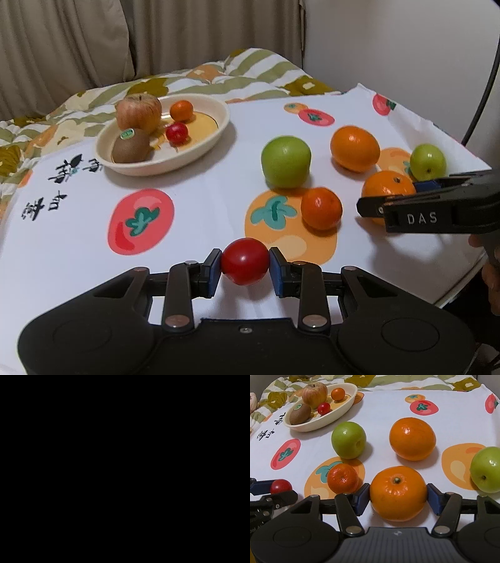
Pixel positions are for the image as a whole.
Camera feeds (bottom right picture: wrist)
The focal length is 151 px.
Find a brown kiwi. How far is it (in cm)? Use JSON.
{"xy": [300, 414], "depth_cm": 27.6}
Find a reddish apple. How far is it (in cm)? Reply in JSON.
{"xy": [315, 391], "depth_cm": 30.2}
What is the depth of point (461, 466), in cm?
18.8
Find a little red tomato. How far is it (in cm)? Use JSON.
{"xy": [323, 408], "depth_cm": 29.2}
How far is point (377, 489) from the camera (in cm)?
11.9
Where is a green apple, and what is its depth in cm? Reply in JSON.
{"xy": [348, 440], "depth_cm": 18.7}
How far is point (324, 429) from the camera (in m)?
0.277
